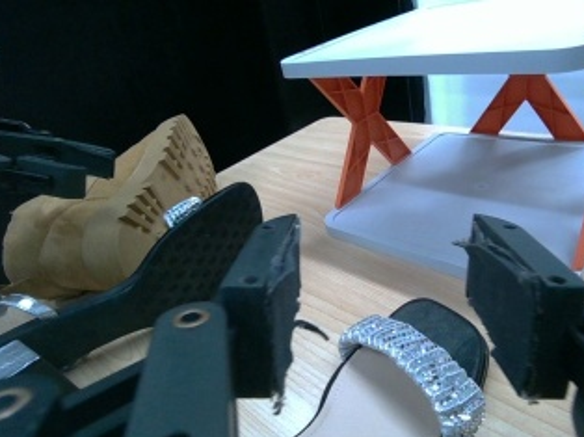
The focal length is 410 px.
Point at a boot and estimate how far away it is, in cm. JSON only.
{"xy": [79, 242], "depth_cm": 35.3}
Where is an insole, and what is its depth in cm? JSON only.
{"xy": [376, 413], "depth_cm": 22.3}
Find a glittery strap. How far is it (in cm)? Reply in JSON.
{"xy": [380, 333], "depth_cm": 23.2}
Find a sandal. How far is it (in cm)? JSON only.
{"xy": [415, 352], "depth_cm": 21.3}
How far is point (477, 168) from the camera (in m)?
0.457
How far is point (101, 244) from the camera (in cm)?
34.1
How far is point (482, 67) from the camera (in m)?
0.227
